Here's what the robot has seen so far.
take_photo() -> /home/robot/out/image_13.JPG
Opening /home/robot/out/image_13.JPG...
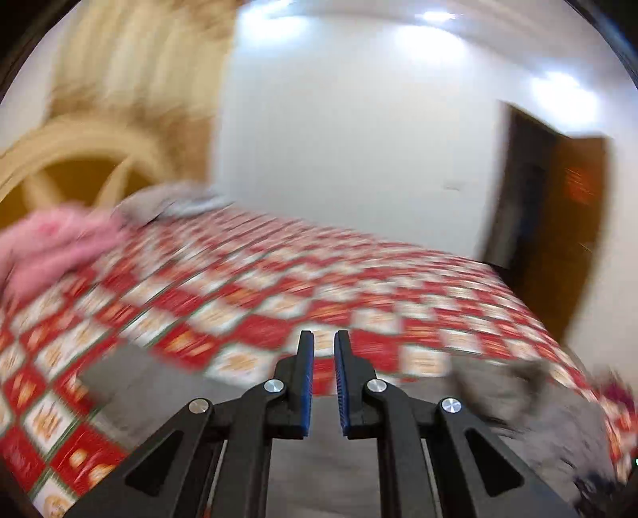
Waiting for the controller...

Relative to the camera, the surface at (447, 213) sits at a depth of 6.2ft.
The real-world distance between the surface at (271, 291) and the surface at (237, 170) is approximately 6.2ft.
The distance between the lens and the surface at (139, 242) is 2.2ft.
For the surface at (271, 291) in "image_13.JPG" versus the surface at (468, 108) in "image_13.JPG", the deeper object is the surface at (468, 108) in "image_13.JPG".
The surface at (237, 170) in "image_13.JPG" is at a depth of 6.6ft.
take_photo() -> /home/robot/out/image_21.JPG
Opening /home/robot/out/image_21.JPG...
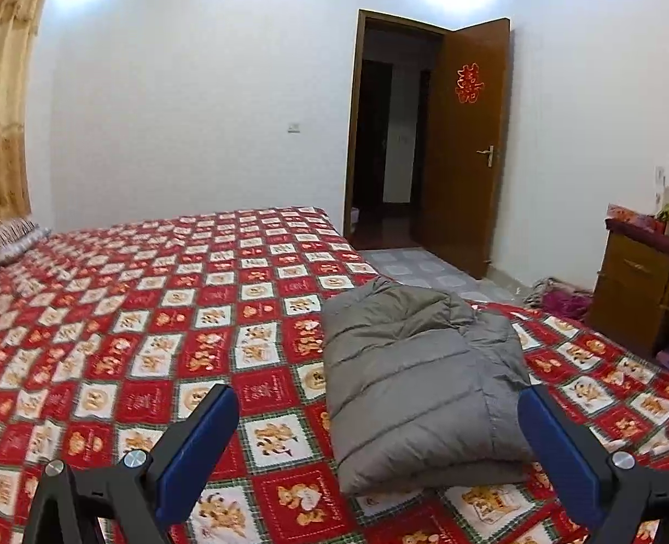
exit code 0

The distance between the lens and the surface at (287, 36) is 6.5ft.
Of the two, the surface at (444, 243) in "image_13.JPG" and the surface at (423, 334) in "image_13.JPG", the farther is the surface at (444, 243) in "image_13.JPG".
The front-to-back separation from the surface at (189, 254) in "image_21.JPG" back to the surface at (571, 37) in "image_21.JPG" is 0.8ft.
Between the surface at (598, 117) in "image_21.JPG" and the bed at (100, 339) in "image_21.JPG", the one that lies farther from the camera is the surface at (598, 117) in "image_21.JPG".
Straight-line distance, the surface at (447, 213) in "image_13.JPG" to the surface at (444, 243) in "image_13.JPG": 0.9ft.
